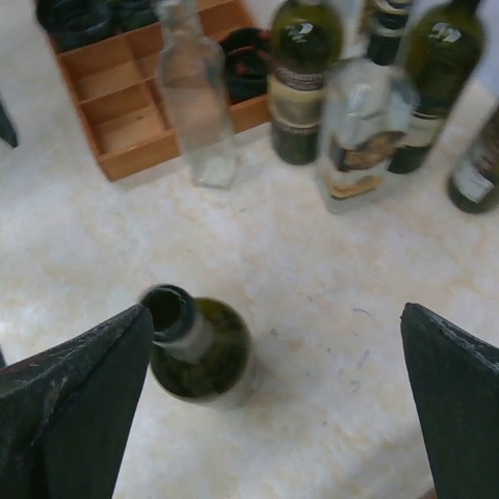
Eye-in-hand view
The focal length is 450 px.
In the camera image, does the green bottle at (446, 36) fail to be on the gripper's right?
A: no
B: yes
A
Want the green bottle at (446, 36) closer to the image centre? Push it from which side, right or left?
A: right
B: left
A
